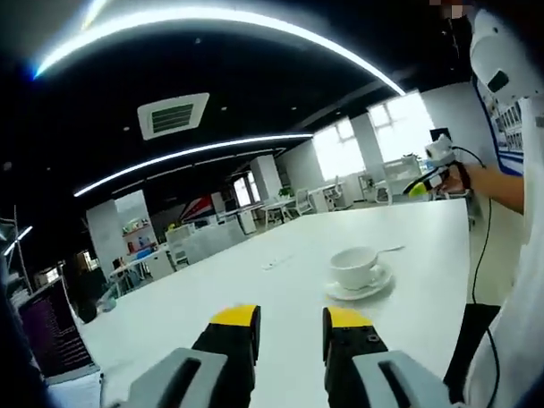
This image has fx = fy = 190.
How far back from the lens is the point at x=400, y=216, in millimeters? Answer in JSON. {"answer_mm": 664}
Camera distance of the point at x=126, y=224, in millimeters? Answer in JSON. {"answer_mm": 3014}
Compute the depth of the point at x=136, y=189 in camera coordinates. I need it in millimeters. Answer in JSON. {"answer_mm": 4307}
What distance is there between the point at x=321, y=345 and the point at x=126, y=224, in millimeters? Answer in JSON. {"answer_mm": 4151}
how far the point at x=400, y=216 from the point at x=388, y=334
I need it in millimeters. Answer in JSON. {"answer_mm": 626}
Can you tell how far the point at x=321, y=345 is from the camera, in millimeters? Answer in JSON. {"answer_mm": 218}
